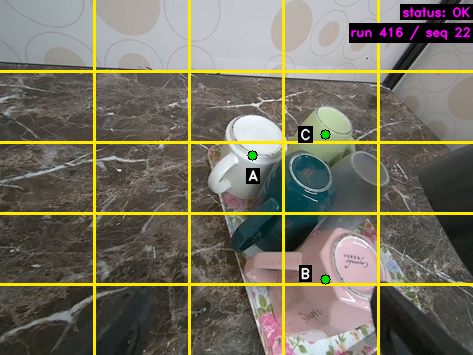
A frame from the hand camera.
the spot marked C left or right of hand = Right
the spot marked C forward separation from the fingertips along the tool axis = 223 millimetres
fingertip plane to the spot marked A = 181 millimetres
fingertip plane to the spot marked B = 56 millimetres
